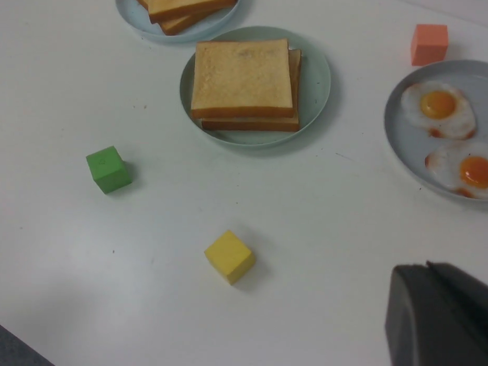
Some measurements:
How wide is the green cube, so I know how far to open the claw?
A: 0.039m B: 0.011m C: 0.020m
A: 0.039m
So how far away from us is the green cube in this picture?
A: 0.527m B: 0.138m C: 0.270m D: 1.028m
A: 0.527m
